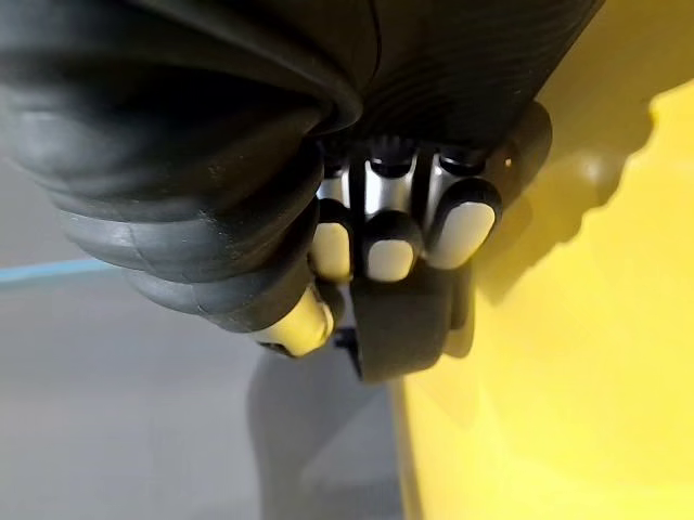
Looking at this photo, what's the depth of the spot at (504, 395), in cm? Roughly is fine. 16 centimetres
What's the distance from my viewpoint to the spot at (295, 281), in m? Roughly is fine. 0.07 metres
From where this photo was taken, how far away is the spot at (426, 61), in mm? 62 millimetres
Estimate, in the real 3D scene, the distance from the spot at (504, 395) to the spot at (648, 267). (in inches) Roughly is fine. 4 inches
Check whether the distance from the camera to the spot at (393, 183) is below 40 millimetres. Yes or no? No
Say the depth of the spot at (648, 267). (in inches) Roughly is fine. 4 inches
